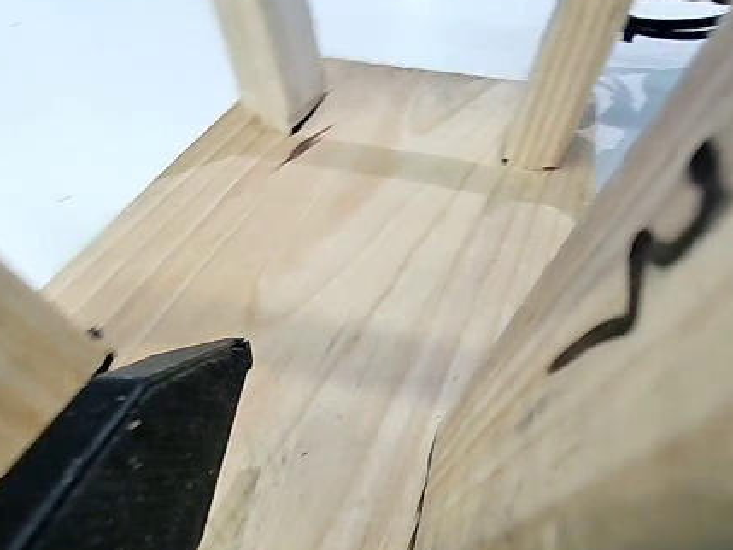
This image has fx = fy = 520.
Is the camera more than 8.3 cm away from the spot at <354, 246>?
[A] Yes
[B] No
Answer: [A]
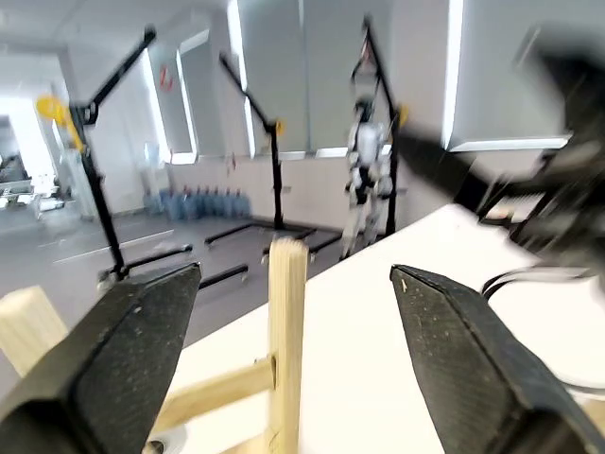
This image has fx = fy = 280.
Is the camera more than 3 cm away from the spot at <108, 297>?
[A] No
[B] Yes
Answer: [B]
